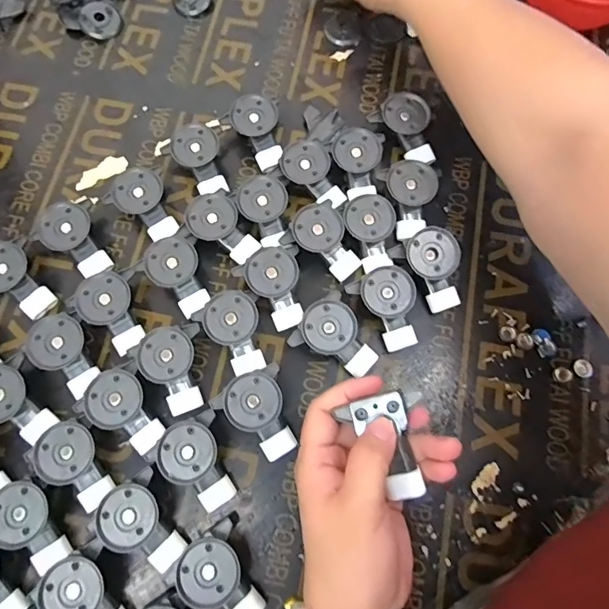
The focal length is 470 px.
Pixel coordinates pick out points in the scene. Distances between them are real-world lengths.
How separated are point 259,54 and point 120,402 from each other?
0.367m

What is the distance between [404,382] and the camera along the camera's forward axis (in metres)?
0.383

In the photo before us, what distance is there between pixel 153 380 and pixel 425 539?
237mm

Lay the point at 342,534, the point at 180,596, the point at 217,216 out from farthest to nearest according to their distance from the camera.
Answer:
the point at 217,216 > the point at 180,596 > the point at 342,534

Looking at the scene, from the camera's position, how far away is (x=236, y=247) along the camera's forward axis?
0.405m

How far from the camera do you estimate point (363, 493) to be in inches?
10.06

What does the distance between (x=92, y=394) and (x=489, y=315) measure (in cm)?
32.5

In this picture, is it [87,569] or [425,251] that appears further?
[425,251]

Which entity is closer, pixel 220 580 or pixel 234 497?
pixel 220 580

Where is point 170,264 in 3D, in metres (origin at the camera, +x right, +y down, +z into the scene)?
(-0.111, -0.033, 0.387)

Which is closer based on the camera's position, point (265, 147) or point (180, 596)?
point (180, 596)

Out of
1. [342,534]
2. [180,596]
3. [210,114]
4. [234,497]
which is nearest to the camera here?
[342,534]

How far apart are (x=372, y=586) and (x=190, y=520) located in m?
0.168

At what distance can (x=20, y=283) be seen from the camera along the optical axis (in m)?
0.393

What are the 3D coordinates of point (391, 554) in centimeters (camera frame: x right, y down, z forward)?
(4.8, 13.8, 25.9)

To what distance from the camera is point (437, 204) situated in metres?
0.423

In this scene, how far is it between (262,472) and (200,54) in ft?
1.347

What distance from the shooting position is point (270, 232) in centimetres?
40.7

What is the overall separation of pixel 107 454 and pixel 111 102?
1.099 feet

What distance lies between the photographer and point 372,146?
41.5 centimetres

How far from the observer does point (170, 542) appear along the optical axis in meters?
0.337

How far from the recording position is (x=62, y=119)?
0.459 meters

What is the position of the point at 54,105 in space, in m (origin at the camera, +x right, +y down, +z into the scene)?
(-0.247, -0.197, 0.463)
